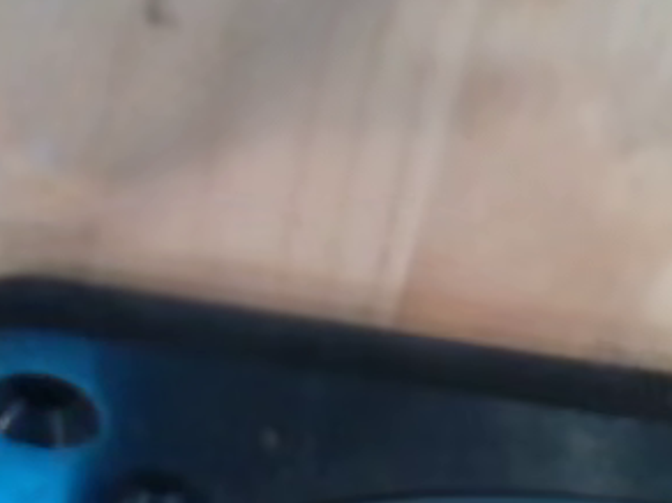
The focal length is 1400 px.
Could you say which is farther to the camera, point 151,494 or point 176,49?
point 151,494

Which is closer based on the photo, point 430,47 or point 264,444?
point 430,47

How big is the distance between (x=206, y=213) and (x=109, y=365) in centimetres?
1.9

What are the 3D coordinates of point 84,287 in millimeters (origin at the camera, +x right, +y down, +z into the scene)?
(-23, 3, 130)

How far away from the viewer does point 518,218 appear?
0.121 m

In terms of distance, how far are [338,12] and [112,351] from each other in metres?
0.041

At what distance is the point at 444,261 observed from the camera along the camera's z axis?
0.411 feet

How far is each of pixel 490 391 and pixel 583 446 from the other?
1.1 cm

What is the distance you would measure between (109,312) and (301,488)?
1.07 inches

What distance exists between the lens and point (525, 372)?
13.2 cm

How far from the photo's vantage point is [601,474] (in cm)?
13.5

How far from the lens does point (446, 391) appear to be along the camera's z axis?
0.429ft

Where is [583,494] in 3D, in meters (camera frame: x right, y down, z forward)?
(0.023, 0.023, 0.134)

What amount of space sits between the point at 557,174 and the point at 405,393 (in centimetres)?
2.6

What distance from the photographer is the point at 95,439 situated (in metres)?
0.139

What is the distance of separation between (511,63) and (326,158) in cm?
1.7

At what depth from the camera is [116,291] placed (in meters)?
0.130

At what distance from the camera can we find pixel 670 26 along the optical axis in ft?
0.351

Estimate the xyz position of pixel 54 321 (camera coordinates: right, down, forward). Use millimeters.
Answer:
(-26, 7, 129)

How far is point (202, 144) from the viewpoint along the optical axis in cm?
11.7

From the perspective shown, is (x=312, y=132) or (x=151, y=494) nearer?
(x=312, y=132)
